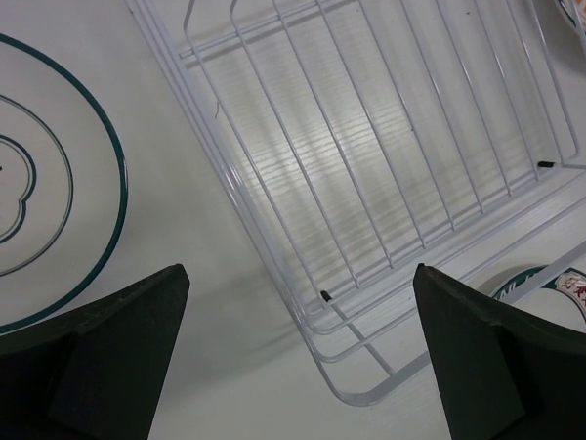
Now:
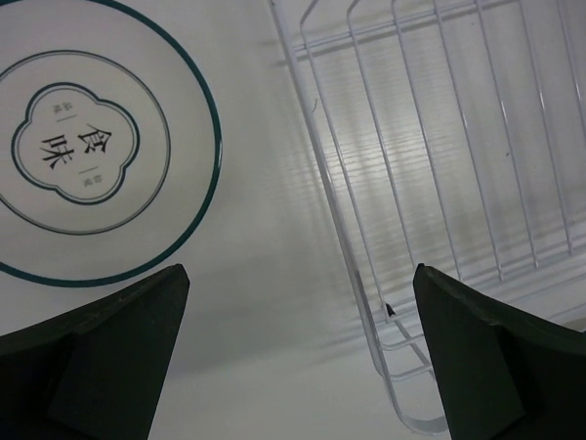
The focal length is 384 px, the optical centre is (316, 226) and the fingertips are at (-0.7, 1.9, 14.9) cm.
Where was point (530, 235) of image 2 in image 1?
[444, 202]
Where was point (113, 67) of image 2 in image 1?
out of view
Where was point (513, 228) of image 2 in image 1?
[428, 198]
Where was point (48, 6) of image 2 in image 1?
out of view
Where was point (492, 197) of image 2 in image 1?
[404, 171]
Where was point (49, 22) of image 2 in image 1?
out of view
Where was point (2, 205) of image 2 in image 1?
out of view
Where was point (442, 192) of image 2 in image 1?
[356, 174]
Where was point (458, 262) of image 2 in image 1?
[382, 239]
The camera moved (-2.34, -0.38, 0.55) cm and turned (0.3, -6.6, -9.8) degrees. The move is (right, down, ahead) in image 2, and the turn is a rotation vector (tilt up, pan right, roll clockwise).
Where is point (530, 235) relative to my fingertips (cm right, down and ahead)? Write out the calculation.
Match in image 1: (444, 202)
Lens distortion: small
Without the rotation = (444, 202) rotated by (-0.3, 6.6, 9.8) degrees = (497, 230)
Disparity in x = 497 - 530 = -33 px
Pixels from centre = 497 - 316 = 181 px
Depth = (focal length × move right - pixels from centre × move ahead) / disparity = (384 × (-2.34) - 181 × 0.55) / (-33) = (-898.56 - 99.55) / (-33) = -998.11 / (-33) = 30.2 cm
Right of the camera ≈ 17.0 cm
Down from the camera ≈ 0.7 cm
From the fingertips = (right, down, depth) - fingertips = (17.0, 0.7, 30.2) - (-0.7, 1.9, 14.9) = (17.7, -1.2, 15.3) cm
If I closed now, would that point be between the fingertips? no
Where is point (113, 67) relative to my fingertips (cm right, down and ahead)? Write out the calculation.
Match in image 1: out of view, so can't triangulate
Depth by eye ≈ 24.7 cm
Right of the camera ≈ -13.2 cm
Down from the camera ≈ -10.3 cm
From the fingertips = (right, down, depth) - fingertips = (-13.2, -10.3, 24.7) - (-0.7, 1.9, 14.9) = (-12.5, -12.2, 9.8) cm
If I closed now, would that point be between the fingertips? no
